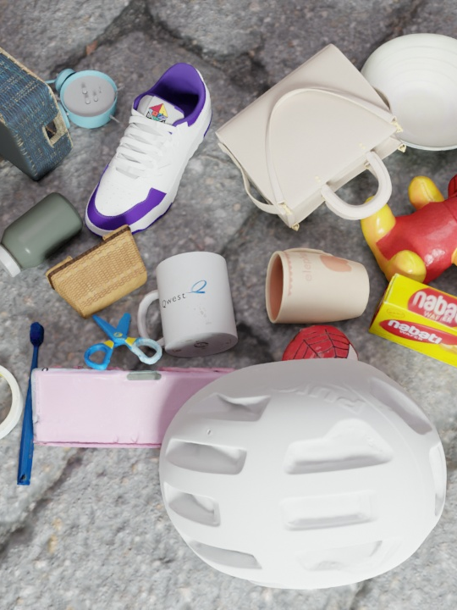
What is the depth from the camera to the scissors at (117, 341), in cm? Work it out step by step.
Edges: (85, 352), (162, 352)
Physical span parallel to the image plane ≈ 8.8 cm
Apparent span = 162 − 85 = 77 px
Focal length ≈ 780 px
Depth = focal length × physical span ÷ apparent span = 780 × 8.8 ÷ 77 = 89.1 cm
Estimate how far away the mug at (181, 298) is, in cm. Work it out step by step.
Edges: (187, 252), (187, 357)
Physical span parallel to the image plane ≈ 12.2 cm
Apparent span = 357 − 252 = 105 px
Depth = focal length × physical span ÷ apparent span = 780 × 12.2 ÷ 105 = 90.6 cm
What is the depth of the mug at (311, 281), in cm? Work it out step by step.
Edges: (265, 286), (370, 286)
Physical span parallel to the image plane ≈ 12.2 cm
Apparent span = 370 − 265 = 105 px
Depth = focal length × physical span ÷ apparent span = 780 × 12.2 ÷ 105 = 90.6 cm
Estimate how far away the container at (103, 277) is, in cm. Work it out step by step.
Edges: (53, 289), (135, 241)
Physical span parallel to the image plane ≈ 11.3 cm
Apparent span = √((135 − 53)² + (289 − 241)²) = 95 px
Depth = focal length × physical span ÷ apparent span = 780 × 11.3 ÷ 95 = 92.8 cm
